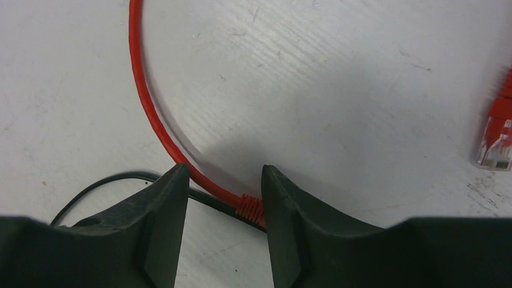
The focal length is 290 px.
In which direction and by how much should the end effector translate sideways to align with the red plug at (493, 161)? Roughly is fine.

Probably 11 centimetres right.

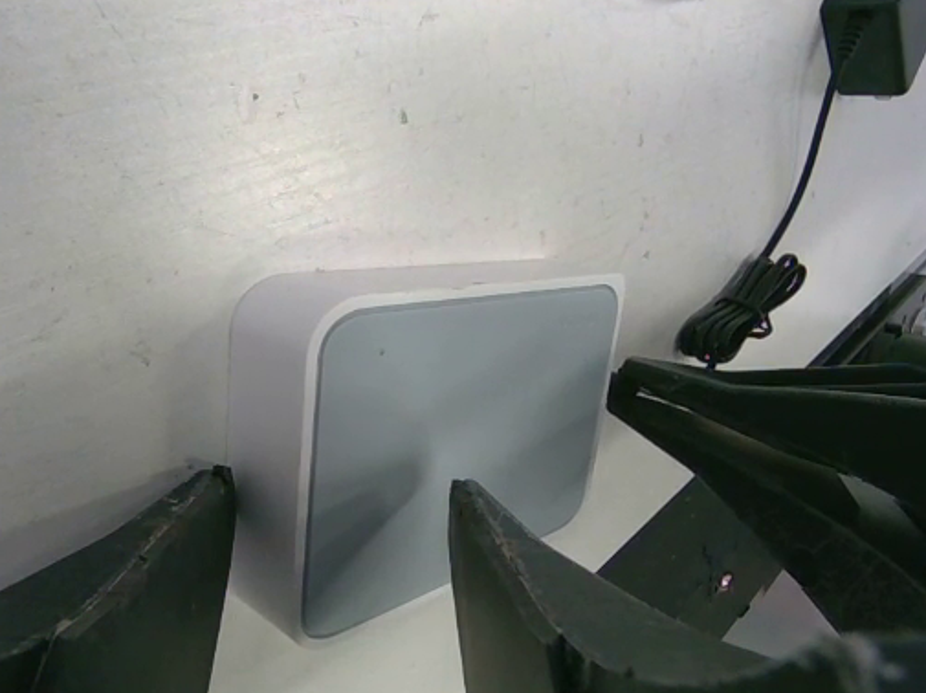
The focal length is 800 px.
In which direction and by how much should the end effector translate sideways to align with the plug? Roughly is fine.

Probably 18 centimetres right.

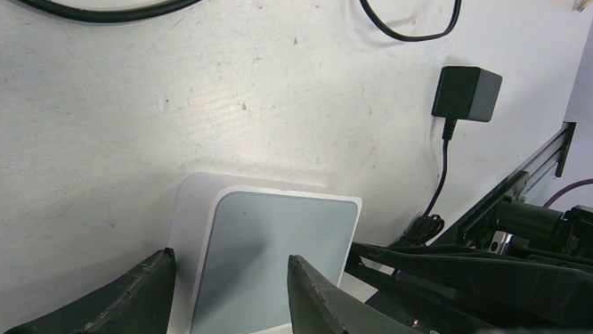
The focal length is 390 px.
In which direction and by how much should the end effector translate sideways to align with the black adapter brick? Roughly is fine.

Probably 16 centimetres right.

